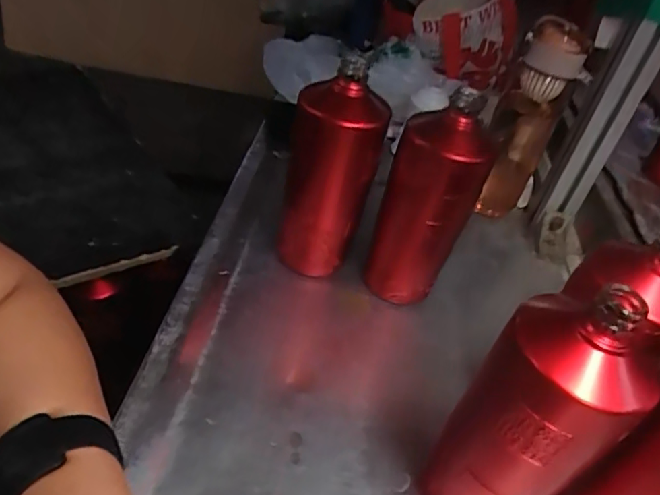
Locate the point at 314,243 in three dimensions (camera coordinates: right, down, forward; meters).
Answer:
(-0.015, -0.004, 0.522)

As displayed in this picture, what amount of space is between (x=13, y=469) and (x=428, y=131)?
39.4 centimetres

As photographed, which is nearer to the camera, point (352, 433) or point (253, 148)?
point (352, 433)

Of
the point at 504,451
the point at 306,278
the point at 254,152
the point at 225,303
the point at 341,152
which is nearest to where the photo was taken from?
the point at 504,451

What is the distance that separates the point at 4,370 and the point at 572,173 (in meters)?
0.63

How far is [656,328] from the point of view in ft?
1.10

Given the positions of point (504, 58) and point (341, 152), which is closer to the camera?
point (341, 152)

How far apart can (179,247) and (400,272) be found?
35.2 cm

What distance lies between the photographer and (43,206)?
77.3 cm

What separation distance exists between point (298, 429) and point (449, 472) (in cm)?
12.2

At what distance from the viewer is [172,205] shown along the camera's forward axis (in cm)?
81.1

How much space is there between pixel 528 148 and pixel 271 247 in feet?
1.28

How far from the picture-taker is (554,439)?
11.38 inches

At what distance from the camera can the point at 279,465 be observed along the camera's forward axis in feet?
1.31

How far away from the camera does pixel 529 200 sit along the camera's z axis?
0.75 meters

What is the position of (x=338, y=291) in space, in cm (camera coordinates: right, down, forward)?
(0.9, 4.6, 55.7)

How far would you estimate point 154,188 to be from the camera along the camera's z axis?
83.2 cm

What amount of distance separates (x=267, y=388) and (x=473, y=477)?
0.18m

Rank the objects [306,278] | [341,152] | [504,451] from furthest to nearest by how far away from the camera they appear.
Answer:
[306,278], [341,152], [504,451]

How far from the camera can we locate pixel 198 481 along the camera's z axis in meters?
0.38

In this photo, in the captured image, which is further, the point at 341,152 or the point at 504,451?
the point at 341,152

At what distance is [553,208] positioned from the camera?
0.70 metres

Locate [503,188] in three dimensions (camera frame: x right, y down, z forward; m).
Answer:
(0.246, -0.084, 0.763)
